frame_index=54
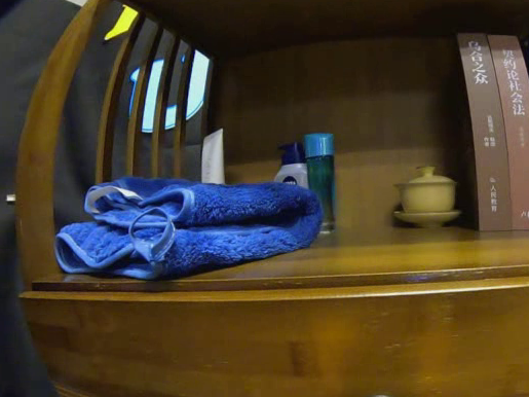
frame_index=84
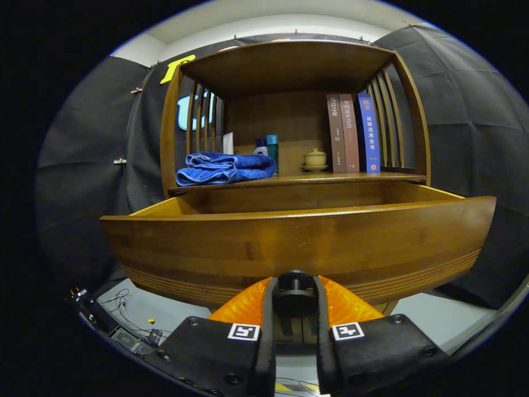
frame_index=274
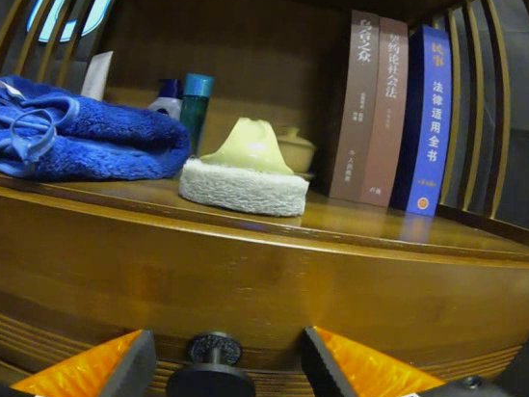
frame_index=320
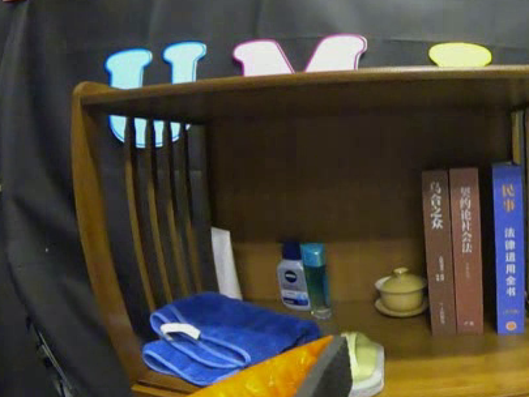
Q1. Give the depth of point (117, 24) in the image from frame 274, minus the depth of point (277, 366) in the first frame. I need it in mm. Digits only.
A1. 286

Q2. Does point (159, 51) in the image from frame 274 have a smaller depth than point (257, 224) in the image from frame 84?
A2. no

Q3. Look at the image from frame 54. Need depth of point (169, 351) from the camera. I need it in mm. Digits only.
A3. 150

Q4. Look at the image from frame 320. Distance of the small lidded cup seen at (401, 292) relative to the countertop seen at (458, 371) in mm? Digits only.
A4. 192

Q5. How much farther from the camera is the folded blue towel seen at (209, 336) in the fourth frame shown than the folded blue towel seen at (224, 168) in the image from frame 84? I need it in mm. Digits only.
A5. 178

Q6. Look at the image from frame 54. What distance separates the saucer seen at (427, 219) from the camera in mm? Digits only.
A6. 356

